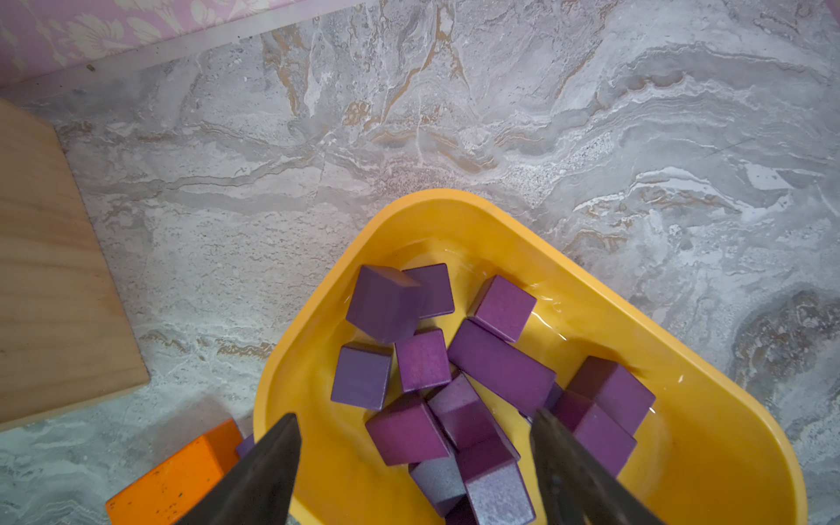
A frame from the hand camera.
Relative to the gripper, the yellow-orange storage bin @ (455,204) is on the right.
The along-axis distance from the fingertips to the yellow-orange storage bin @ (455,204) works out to 9.0 cm.
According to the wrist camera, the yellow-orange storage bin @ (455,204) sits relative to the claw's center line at 4.1 cm up.
